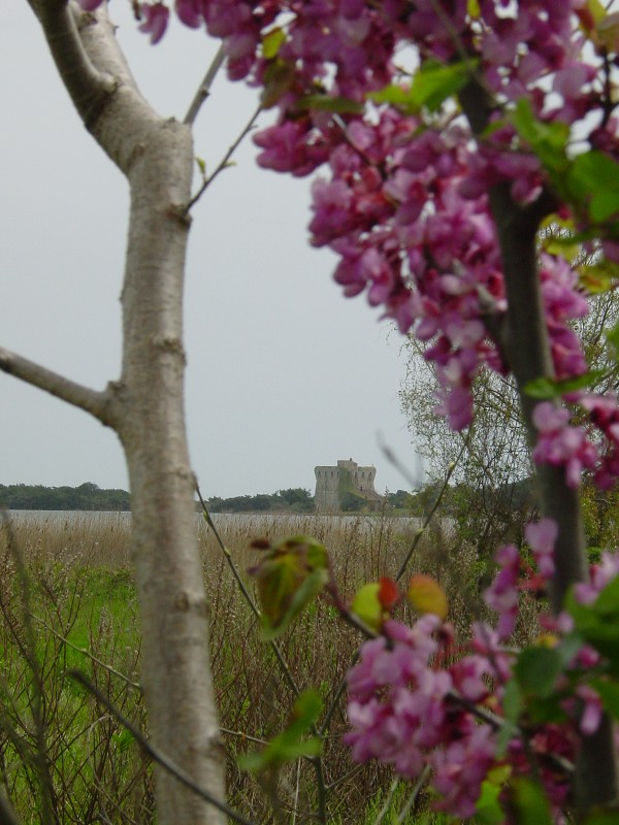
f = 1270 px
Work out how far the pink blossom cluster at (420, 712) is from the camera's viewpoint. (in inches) ~27.3in
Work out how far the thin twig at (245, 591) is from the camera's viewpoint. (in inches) ~54.8in
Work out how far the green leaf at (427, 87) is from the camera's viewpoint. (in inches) ~25.9in
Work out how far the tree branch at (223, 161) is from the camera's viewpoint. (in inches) ~41.4in
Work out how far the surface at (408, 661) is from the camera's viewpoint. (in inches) ~27.3in
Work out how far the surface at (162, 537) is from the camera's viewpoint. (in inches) ~33.7in
